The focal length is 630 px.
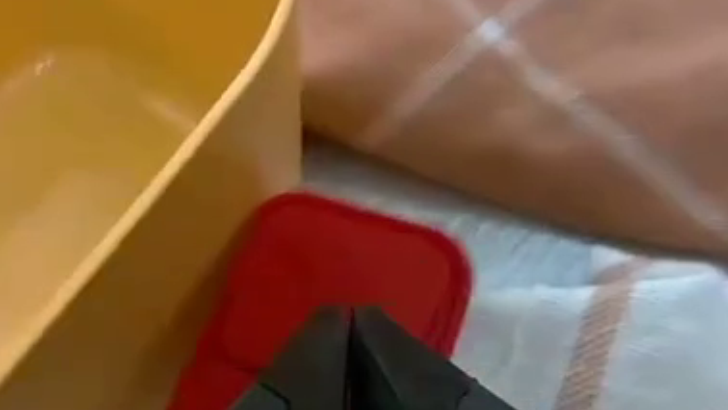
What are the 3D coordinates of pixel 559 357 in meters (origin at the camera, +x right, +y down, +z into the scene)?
(0.054, 0.043, 0.180)

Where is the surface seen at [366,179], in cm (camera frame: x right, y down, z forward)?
(0.0, -0.9, 22.0)

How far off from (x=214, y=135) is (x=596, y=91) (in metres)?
0.132

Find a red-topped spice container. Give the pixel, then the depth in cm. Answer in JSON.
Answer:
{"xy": [338, 260], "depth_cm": 12.4}

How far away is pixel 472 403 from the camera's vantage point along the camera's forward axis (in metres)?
0.070

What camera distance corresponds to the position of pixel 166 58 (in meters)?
0.206

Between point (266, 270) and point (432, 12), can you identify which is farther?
point (432, 12)

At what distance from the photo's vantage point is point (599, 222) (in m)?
0.197

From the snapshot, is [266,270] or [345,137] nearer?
[266,270]

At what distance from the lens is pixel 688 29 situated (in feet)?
0.636

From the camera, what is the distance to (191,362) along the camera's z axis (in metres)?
0.122

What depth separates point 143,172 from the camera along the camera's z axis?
0.731 feet

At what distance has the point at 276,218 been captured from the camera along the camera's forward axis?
12.7cm

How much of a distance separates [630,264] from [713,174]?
0.113 ft

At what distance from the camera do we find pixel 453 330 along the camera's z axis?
0.118 metres

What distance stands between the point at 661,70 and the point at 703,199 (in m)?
0.039

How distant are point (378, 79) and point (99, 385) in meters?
0.125

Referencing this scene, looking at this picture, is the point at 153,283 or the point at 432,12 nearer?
the point at 153,283
